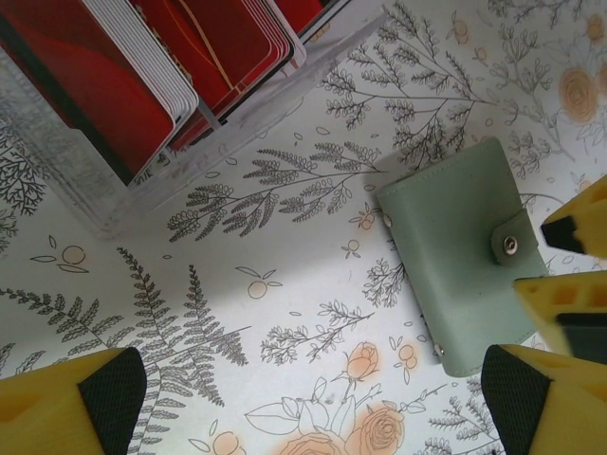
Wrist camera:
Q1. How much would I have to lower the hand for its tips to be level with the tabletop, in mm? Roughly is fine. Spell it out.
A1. seventy-five millimetres

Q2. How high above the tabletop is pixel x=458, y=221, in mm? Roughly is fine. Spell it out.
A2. nineteen millimetres

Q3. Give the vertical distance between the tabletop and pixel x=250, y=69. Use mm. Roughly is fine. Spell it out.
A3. fifty-four millimetres

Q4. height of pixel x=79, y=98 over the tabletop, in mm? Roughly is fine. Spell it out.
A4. thirty-nine millimetres

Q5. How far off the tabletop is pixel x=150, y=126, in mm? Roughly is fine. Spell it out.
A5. forty-eight millimetres

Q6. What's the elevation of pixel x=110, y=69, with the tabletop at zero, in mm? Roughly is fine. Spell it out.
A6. fifty-one millimetres

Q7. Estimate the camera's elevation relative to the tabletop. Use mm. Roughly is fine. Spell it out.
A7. one hundred sixty-three millimetres

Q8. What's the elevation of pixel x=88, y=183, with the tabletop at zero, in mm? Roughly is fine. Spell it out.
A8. zero millimetres

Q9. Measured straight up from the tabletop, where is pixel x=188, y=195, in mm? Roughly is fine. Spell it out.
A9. zero millimetres

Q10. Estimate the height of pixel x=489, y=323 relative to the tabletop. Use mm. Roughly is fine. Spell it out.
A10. eighteen millimetres

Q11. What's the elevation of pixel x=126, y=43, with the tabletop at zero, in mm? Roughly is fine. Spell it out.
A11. fifty-six millimetres

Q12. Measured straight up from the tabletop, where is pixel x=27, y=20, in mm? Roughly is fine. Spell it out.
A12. forty-one millimetres

